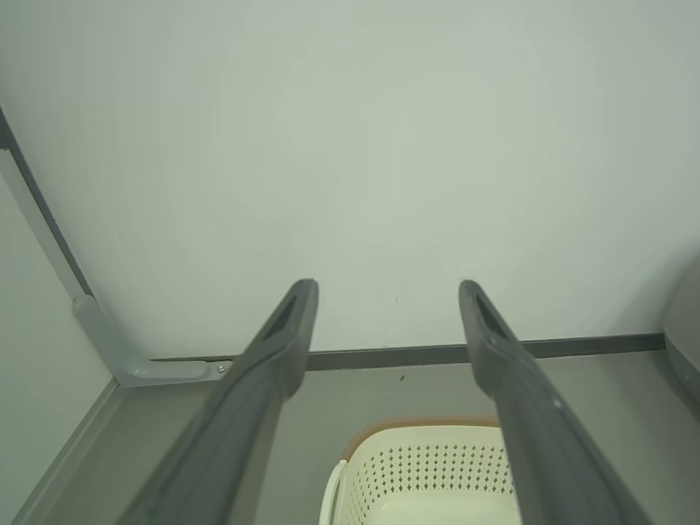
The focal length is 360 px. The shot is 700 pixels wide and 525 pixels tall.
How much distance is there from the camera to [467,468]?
1.584ft

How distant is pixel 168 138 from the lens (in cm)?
54.1

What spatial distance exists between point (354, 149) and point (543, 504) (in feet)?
1.68

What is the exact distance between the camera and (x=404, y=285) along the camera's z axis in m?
0.64

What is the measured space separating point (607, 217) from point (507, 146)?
216 mm

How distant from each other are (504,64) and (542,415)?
0.50 metres

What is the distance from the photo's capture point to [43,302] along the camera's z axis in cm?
58.8

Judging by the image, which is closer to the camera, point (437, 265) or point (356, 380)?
point (437, 265)

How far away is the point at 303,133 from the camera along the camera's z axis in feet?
1.71

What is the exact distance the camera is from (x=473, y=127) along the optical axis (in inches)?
19.40

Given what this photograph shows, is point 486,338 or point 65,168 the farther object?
point 65,168

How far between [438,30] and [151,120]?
1.342 ft

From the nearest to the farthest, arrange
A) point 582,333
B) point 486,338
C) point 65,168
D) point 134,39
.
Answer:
point 486,338 → point 134,39 → point 65,168 → point 582,333

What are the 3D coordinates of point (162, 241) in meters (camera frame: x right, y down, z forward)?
(-0.317, -0.035, 0.633)

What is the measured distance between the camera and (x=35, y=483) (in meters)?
0.54

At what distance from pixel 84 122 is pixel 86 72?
0.234 ft

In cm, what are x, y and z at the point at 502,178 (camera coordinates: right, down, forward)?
(23.2, -12.9, 52.5)

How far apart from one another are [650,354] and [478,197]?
0.55m

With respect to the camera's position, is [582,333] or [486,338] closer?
[486,338]

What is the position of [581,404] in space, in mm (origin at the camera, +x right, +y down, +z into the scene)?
(434, 266, 607)

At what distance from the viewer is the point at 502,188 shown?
21.00 inches

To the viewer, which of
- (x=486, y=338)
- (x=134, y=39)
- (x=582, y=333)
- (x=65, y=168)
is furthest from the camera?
(x=582, y=333)

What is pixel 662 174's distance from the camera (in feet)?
1.62
